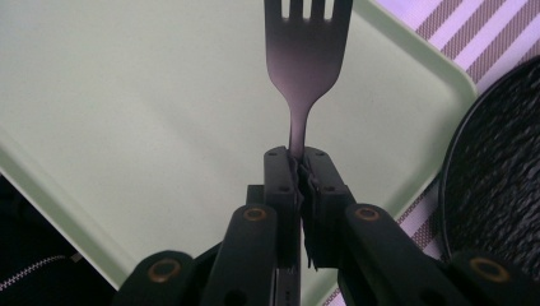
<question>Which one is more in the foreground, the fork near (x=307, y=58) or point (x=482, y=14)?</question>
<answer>The nearer one is the fork near (x=307, y=58).</answer>
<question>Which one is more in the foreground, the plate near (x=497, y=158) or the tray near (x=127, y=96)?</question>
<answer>The nearer one is the plate.</answer>
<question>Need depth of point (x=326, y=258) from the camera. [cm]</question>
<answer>Looks like 8.0 cm.</answer>
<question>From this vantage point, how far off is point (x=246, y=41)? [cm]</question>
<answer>Close to 21.0 cm.</answer>
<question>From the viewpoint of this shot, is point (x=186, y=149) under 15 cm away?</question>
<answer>no</answer>
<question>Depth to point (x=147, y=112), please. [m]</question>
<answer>About 0.212 m.</answer>
